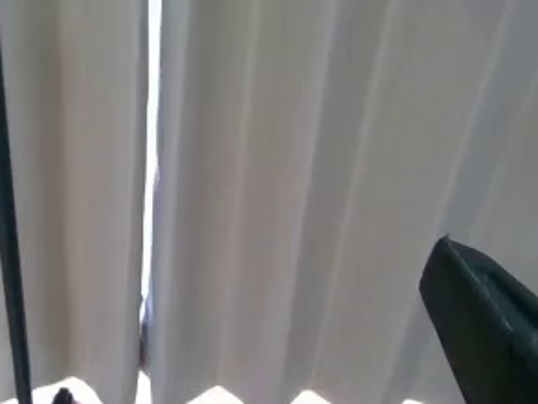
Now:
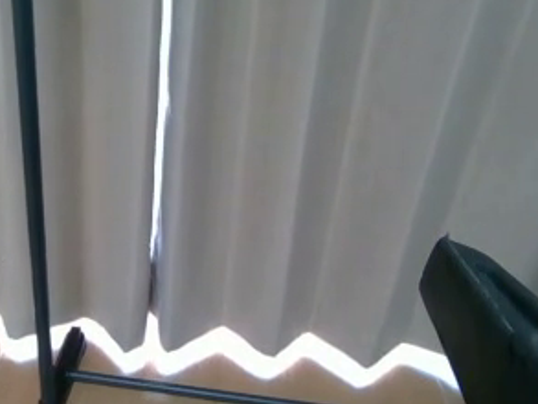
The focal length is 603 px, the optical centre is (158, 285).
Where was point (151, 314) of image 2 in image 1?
[142, 374]
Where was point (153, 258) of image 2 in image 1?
[143, 320]
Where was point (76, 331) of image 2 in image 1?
[63, 392]
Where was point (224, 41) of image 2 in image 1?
[218, 102]
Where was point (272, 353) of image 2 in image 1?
out of view
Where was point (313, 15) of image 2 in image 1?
[313, 77]
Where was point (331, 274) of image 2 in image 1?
[333, 336]
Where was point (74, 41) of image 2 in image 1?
[55, 100]
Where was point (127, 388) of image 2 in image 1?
out of view
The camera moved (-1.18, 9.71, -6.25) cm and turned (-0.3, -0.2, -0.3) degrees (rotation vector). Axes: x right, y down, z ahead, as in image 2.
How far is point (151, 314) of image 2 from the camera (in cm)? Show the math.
Match in image 1: (142, 374)
Lens distortion: small
With the camera's turn undone = (142, 374) rotated by (0.3, 0.2, 0.3) degrees = (144, 371)
Parallax in y = 371 - 314 = 57 px
Pixels from centre = 371 - 285 = 86 px
Depth = (focal length × move down - pixels from centre × move ahead) / parallax = (603 × 9.71 - 86 × (-6.25)) / 57 = (5855.13 - (-537.5)) / 57 = 6392.63 / 57 = 112.2 cm
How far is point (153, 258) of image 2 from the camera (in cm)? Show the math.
Match in image 1: (143, 320)
Lens distortion: small
With the camera's turn undone = (143, 320) rotated by (0.3, 0.2, 0.3) degrees = (145, 317)
Parallax in y = 317 - 258 = 59 px
Pixels from centre = 317 - 285 = 32 px
Depth = (focal length × move down - pixels from centre × move ahead) / parallax = (603 × 9.71 - 32 × (-6.25)) / 59 = (5855.13 - (-200)) / 59 = 6055.13 / 59 = 102.6 cm
